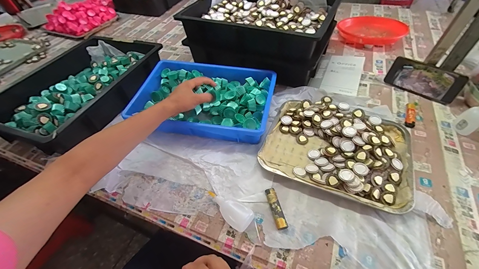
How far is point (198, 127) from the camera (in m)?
0.556
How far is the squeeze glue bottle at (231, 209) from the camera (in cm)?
41.3
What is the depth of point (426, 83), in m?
0.573
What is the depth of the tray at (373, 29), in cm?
80.3
